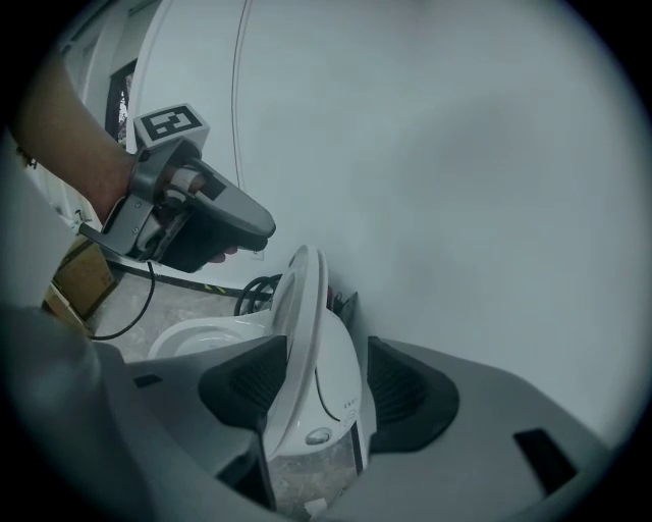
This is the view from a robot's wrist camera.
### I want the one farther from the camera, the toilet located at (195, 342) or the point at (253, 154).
Of the toilet located at (195, 342) and the point at (253, 154), the one sitting further away is the point at (253, 154).

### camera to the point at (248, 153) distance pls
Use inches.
From where the picture was taken, the point at (248, 153) is about 23.0 inches away.

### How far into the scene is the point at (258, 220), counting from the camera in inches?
The z-distance from the camera to the point at (258, 220) is 5.4 inches.

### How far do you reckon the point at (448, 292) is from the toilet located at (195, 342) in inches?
The actual distance between the point at (448, 292) and the toilet located at (195, 342) is close to 32.1 inches.

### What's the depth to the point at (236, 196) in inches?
Seen from the camera, the point at (236, 196) lies at a depth of 4.7 inches.

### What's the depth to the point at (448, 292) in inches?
In this image, the depth of the point at (448, 292) is roughly 11.7 inches.

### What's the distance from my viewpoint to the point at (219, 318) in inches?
The point at (219, 318) sits 19.1 inches from the camera.

